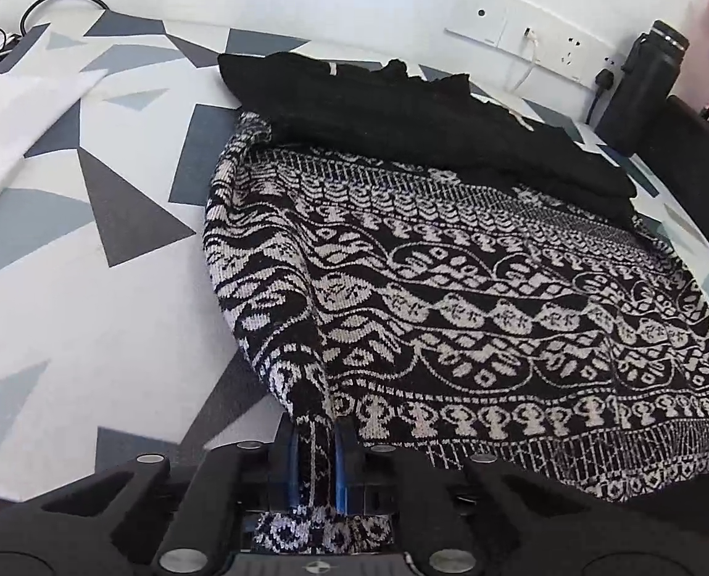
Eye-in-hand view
[request] camera to pixel <268, 135> distance pls
Measure in inches. Digits only.
[reply] 12.4
[request] Pixel <481, 21> or pixel <99, 466>, farther from camera?
[reply] pixel <481, 21>
[request] Please tell me whether pixel <269, 29> or pixel <109, 109> is farther from the camera.
[reply] pixel <269, 29>
[request] For this image, determine the depth of pixel <477, 7>. Measure in inches. Digits only.
[reply] 22.2
[request] Range to pixel <531, 250>? Measure in inches. Digits only.
[reply] 12.7
